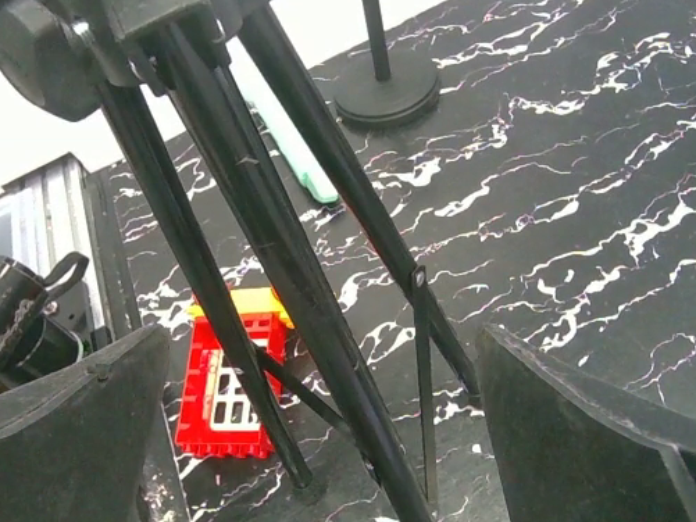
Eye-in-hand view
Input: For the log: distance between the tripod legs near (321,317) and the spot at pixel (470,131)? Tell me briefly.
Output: I'd say 41.1 centimetres.
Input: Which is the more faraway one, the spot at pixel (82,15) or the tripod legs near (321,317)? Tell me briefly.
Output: The tripod legs near (321,317) sits farther back.
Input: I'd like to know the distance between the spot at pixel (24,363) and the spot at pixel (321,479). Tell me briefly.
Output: Around 24.1 centimetres, point to point.
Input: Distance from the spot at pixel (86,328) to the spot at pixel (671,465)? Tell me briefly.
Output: Close to 50.8 centimetres.
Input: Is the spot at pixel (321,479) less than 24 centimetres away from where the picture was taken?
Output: no
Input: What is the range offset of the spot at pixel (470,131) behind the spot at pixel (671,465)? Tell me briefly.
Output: The spot at pixel (470,131) sits 46.2 centimetres further back.
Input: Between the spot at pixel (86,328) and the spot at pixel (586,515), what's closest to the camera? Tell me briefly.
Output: The spot at pixel (586,515) is closest.
